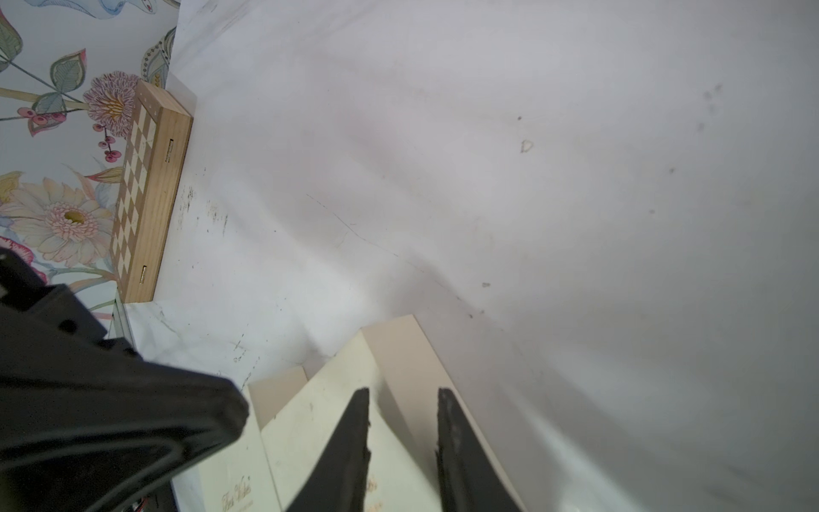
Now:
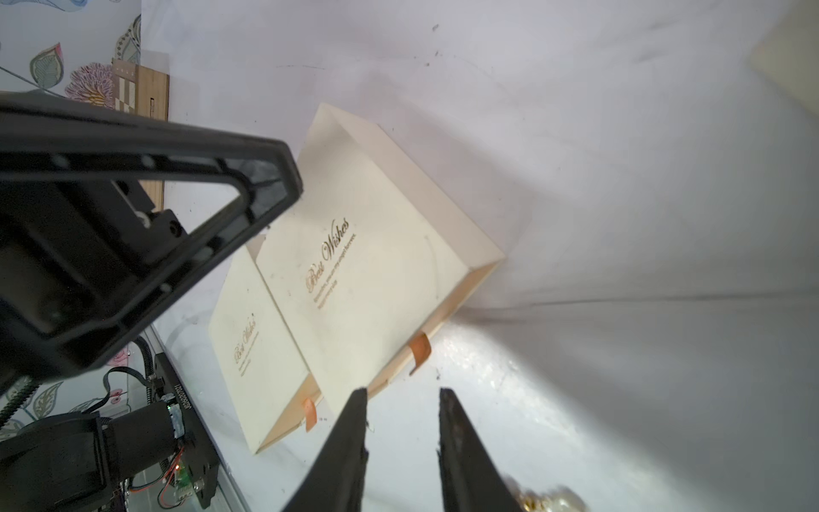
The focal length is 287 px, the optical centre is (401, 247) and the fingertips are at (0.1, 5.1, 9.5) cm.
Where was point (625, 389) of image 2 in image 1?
out of view
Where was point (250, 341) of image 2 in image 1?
[243, 502]
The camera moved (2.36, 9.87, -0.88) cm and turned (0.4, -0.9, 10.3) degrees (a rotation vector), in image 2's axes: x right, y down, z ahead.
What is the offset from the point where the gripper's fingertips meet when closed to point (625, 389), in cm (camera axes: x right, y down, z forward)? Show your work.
Match in image 1: out of view, so can't triangulate
Depth ≈ 9.3 cm
Right of the camera ≈ 7.3 cm
Down from the camera ≈ 4.3 cm
From the fingertips = (right, down, depth) − fingertips = (7.3, 4.3, 9.3) − (0.1, 5.1, 9.5) = (7.2, -0.8, -0.2) cm
Between the fingers? no
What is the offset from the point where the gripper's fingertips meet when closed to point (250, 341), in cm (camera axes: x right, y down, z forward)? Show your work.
Match in image 1: (243, 502)
Lens distortion: small
Without the rotation = (243, 502) rotated by (-0.4, 0.9, -10.3) degrees = (296, 528)
Shift in y = 528 − 341 = 187 px
Pixels from centre = 528 − 247 = 281 px
Depth = (focal length × move down − pixels from centre × move ahead) / shift = (287 × 9.87 − 281 × (-0.88)) / 187 = (2832.69 − (-247.28)) / 187 = 3079.97 / 187 = 16.5 cm
Right of the camera ≈ -8.6 cm
Down from the camera ≈ 5.0 cm
From the fingertips = (right, down, depth) − fingertips = (-8.6, 5.0, 16.5) − (0.1, 5.1, 9.5) = (-8.7, -0.1, 7.0) cm
Between the fingers? no
